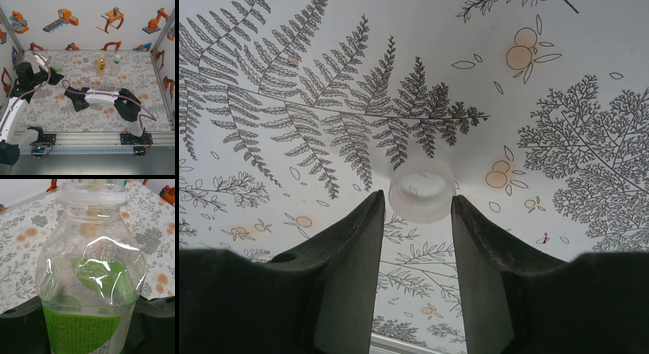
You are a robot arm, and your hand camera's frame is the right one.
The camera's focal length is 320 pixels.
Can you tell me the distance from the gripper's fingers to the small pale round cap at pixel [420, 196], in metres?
0.017 m
